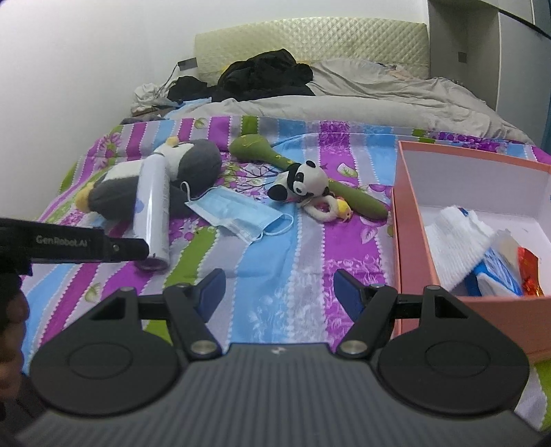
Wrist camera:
Input: Planning a pinch grasp: is the small panda plush near (303, 182) narrower than the 100 millimetres finger gap? Return a boolean.
Output: true
Input: What is the distance between the long green plush near (247, 148) and the small panda plush near (303, 182), measured point to point?
Output: Roughly 255 millimetres.
Input: Which lies at the greater depth: the long green plush near (247, 148) or the blue face mask near (222, 207)?
Output: It's the long green plush.
Input: What is the distance between the camera and the small panda plush near (303, 182)?
Output: Estimated at 398 millimetres.
Input: Need to know how long the small panda plush near (303, 182) is before moving on.
Output: I'd guess 99 millimetres.
